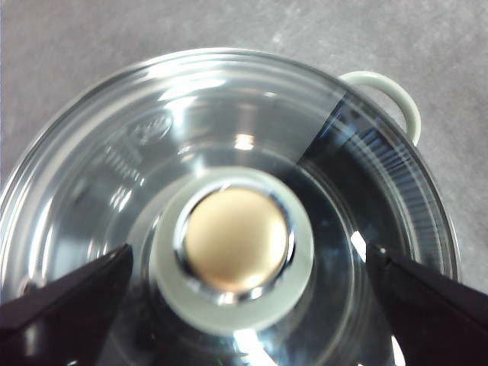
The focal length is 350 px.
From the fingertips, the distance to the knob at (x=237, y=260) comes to 0.009 metres.
